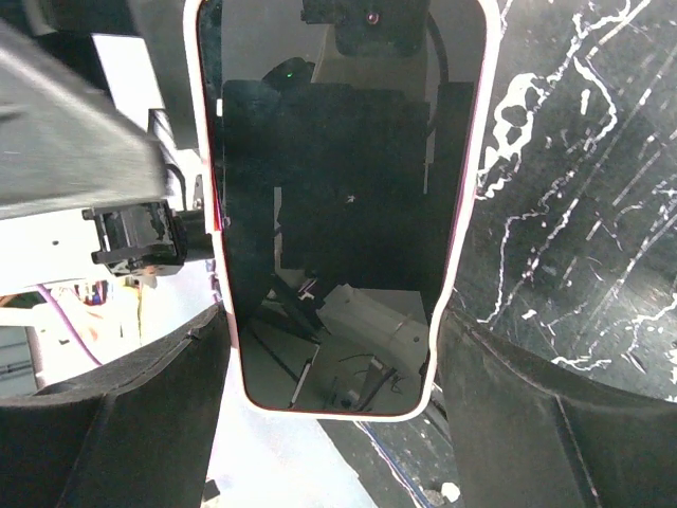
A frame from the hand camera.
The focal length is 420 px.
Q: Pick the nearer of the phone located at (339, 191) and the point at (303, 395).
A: The phone located at (339, 191).
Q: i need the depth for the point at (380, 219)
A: Roughly 0.117 metres.
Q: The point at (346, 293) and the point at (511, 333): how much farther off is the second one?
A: Roughly 0.115 metres.
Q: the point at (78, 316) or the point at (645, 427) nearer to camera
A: The point at (645, 427).
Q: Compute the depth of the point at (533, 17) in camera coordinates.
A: Roughly 0.212 metres.
